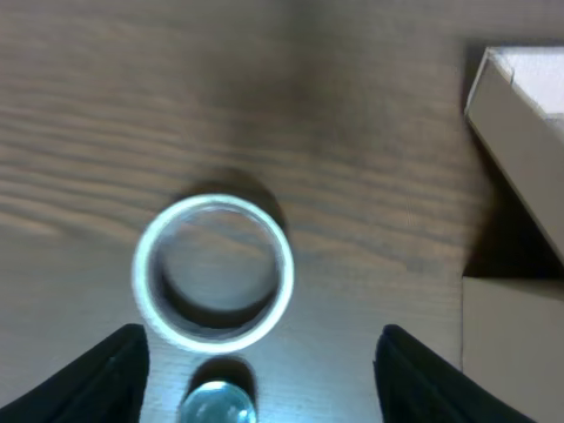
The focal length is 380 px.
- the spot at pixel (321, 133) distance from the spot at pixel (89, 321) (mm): 188
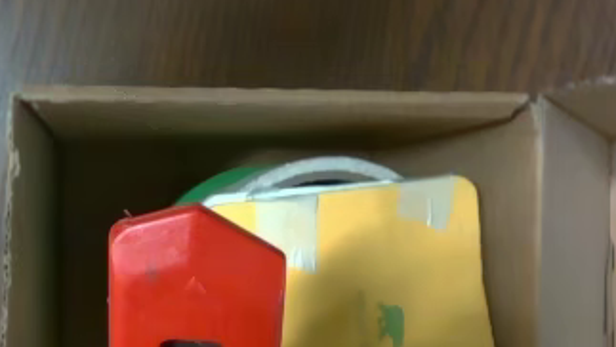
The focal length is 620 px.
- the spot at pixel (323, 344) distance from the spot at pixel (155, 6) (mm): 156
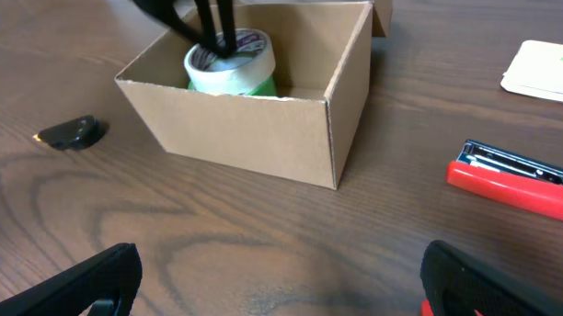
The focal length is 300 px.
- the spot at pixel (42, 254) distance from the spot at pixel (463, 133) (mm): 397
